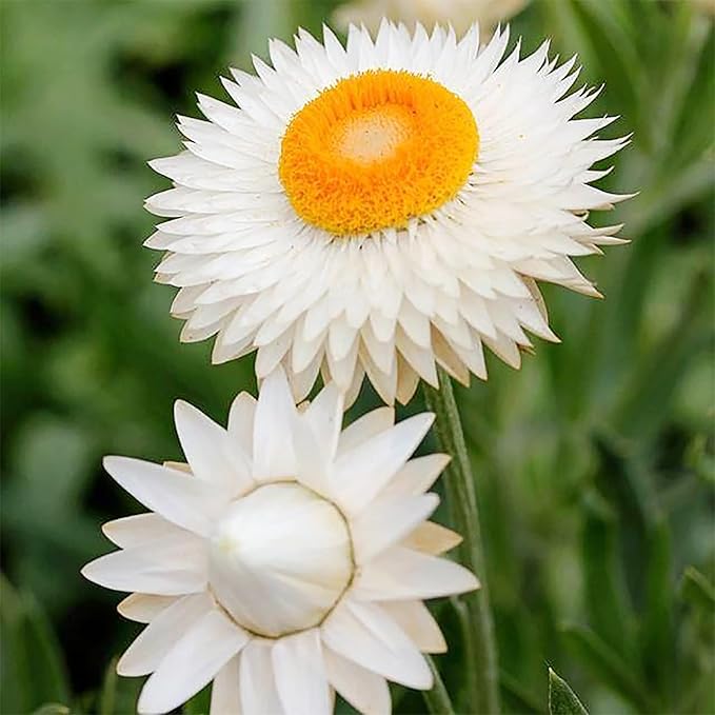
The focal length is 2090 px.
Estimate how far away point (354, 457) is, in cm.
21.2
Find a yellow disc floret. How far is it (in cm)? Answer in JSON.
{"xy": [376, 152], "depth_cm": 22.7}
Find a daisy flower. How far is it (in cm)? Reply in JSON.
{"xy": [382, 206], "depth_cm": 22.3}
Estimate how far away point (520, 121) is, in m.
0.232
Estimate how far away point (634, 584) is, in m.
0.324
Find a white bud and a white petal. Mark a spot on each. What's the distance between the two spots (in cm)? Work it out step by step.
White bud: pixel (280, 559), depth: about 20.5 cm
White petal: pixel (170, 493), depth: about 21.4 cm
Offset across the image: about 1.3 cm
Depth offset = 21.4 - 20.5 = 0.9 cm
Distance = sqrt(offset across the image^2 + depth offset^2) = sqrt(1.3^2 + 0.9^2) = 1.6 cm
